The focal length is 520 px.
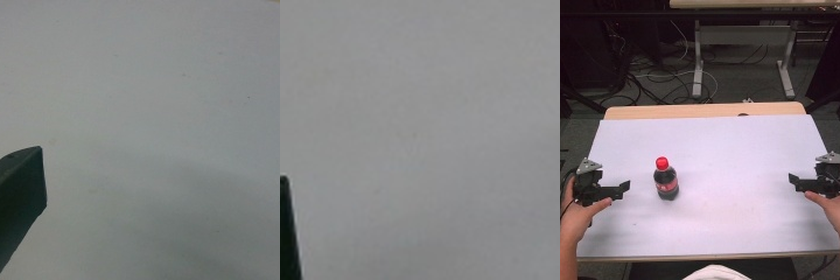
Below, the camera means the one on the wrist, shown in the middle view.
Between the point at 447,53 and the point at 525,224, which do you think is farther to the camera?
the point at 447,53

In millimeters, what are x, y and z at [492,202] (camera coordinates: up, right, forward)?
(-24, 27, 191)

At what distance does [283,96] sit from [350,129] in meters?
0.03

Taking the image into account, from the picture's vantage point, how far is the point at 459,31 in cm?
24.8

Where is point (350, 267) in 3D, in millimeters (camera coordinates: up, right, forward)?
(-43, -23, 178)

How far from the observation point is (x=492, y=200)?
7.55 inches

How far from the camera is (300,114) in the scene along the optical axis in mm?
218

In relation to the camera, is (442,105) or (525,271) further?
(442,105)

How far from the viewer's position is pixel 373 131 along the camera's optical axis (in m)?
0.21

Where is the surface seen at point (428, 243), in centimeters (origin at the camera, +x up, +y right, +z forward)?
(-3.6, 0.3, 18.2)

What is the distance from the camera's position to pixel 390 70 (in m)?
0.23

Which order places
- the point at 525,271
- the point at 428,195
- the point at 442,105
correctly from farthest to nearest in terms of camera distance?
the point at 442,105, the point at 428,195, the point at 525,271

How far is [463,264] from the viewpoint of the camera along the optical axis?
17.7 centimetres

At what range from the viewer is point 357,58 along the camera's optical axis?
23.8 cm

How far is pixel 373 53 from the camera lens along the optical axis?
240mm

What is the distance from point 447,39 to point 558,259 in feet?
0.39

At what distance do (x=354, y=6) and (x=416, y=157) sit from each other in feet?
0.30

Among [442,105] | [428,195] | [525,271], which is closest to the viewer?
[525,271]

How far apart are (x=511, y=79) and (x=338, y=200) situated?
0.303 feet

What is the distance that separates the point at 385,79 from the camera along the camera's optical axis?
230mm

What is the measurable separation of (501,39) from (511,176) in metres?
0.08
